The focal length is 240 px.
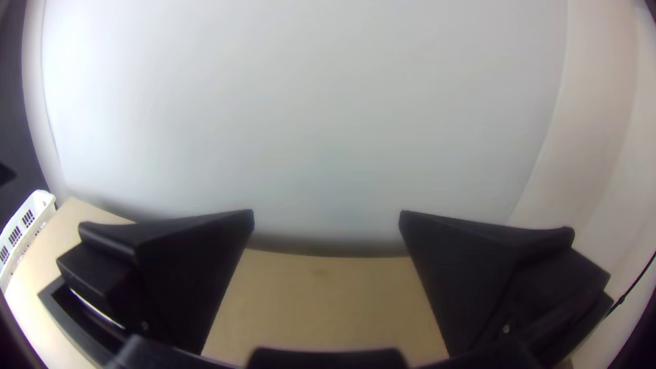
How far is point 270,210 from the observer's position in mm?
544

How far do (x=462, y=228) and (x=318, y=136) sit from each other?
1.319ft

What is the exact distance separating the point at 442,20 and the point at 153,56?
0.58 metres

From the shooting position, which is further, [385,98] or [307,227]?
[307,227]

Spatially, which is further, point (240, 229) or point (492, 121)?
point (492, 121)

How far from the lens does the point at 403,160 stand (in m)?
0.48

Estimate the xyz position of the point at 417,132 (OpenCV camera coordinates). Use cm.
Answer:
(18.0, -4.8, 45.0)

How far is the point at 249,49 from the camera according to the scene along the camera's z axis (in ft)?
1.22

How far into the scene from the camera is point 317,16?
34.8 centimetres

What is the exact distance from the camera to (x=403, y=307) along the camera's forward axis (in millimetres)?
349

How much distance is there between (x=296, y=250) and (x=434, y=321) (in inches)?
16.15

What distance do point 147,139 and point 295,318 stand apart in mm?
519

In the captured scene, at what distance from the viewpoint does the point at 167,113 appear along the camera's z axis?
1.392ft

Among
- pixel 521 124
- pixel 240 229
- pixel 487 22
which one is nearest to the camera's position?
pixel 240 229

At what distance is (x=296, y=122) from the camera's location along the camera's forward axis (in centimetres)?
44.1

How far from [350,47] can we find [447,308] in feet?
1.30

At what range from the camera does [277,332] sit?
29.6cm

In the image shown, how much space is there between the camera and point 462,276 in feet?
0.19

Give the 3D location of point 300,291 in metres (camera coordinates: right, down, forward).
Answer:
(-0.052, 0.246, 0.376)

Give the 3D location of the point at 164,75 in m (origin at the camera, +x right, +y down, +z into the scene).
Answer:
(-0.347, -0.172, 0.384)

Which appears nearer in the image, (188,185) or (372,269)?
(372,269)

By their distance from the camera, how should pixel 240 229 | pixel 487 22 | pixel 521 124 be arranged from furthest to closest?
pixel 521 124
pixel 487 22
pixel 240 229

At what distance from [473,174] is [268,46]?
53.8 centimetres
